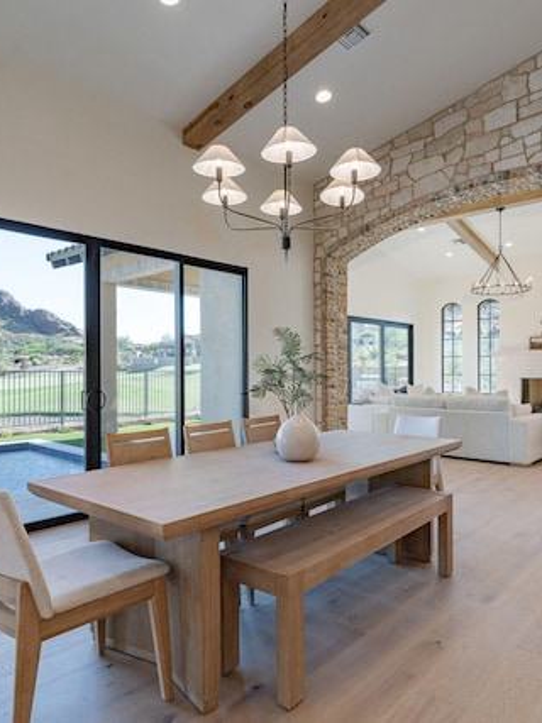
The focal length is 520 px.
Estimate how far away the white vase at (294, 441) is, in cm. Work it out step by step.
Edges: (297, 414), (296, 462)
Physical size ≈ 25.5 cm
Apparent size = sqrt((297 - 296)^2 + (462 - 414)^2) = 48 px
Depth = focal length * physical size / apparent size = 520 * 25.5 / 48 = 276.2 cm
